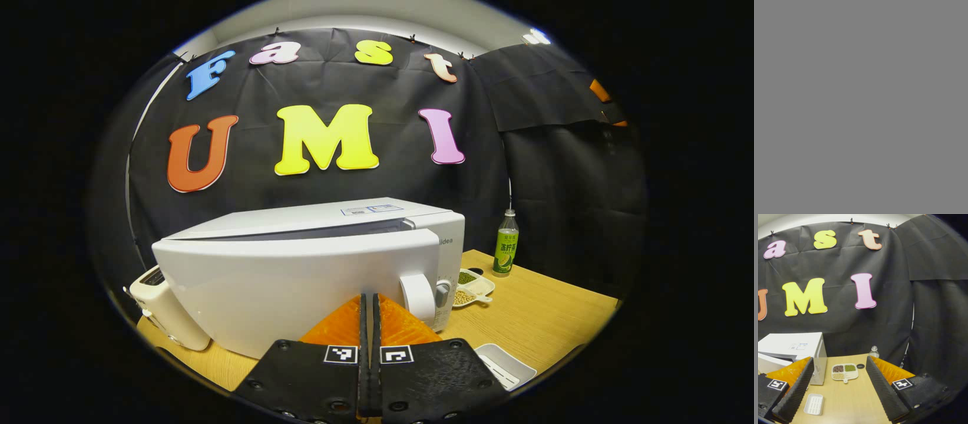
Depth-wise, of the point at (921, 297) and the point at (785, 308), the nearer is the point at (785, 308).
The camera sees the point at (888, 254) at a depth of 0.728 metres.
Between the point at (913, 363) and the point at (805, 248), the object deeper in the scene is the point at (913, 363).
